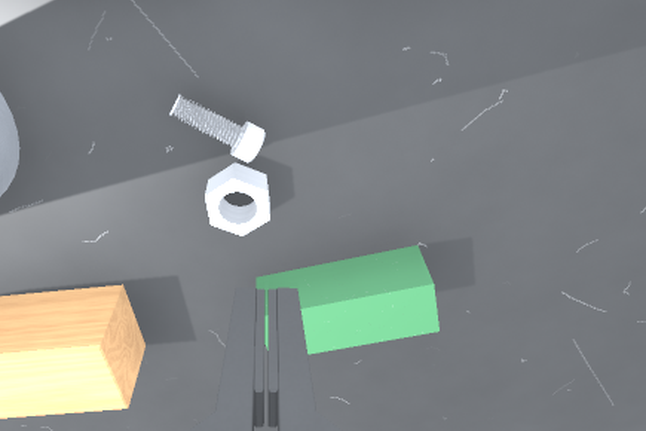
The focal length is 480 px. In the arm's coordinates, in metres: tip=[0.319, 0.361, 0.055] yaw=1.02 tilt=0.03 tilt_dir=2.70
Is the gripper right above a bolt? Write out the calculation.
Bolt: at (222, 128)
Where the gripper would land: (268, 101)
Gap right in the image ≈ -0.023 m
Gap up in the image ≈ -0.009 m
Image right, in the arm's axes = (cos(yaw), sin(yaw)) = (cos(1.02), sin(1.02)) = (0.523, 0.852)
Image up, in the arm's axes = (-sin(yaw), cos(yaw)) = (-0.852, 0.523)
Move = gap right × image right + gap up × image up = -0.023 × (0.523, 0.852) + (-0.009) × (-0.852, 0.523) = (-0.004, -0.024) m
Target = tip + move = (0.319, 0.361) + (-0.004, -0.024) = (0.315, 0.337) m
Distance to move = √((-0.004)² + (-0.024)²) = 0.024 m
Lined up (within 0.02 m)? 0.024 ≥ 0.02, so no
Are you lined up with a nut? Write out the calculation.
Nut: at (233, 213)
Where the gripper would land: (268, 101)
Gap right in the image ≈ -0.019 m
Gap up in the image ≈ -0.063 m
Image right, in the arm's axes = (cos(yaw), sin(yaw)) = (cos(1.02), sin(1.02)) = (0.523, 0.852)
Image up, in the arm's axes = (-sin(yaw), cos(yaw)) = (-0.852, 0.523)
Move = gap right × image right + gap up × image up = -0.019 × (0.523, 0.852) + (-0.063) × (-0.852, 0.523) = (0.044, -0.049) m
Target = tip + move = (0.319, 0.361) + (0.044, -0.049) = (0.363, 0.312) m
Distance to move = √(0.044² + (-0.049)²) = 0.066 m
Lined up (within 0.02 m)? 0.066 ≥ 0.02, so no
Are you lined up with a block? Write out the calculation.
Block: at (360, 299)
Where the gripper would land: (268, 101)
Gap right in the image ≈ 0.051 m
Gap up in the image ≈ -0.102 m
Image right, in the arm's axes = (cos(yaw), sin(yaw)) = (cos(1.02), sin(1.02)) = (0.523, 0.852)
Image up, in the arm's axes = (-sin(yaw), cos(yaw)) = (-0.852, 0.523)
Move = gap right × image right + gap up × image up = 0.051 × (0.523, 0.852) + (-0.102) × (-0.852, 0.523) = (0.114, -0.010) m
Target = tip + move = (0.319, 0.361) + (0.114, -0.010) = (0.433, 0.351) m
Distance to move = √(0.114² + (-0.010)²) = 0.114 m
Lined up (within 0.02 m)? 0.114 ≥ 0.02, so no
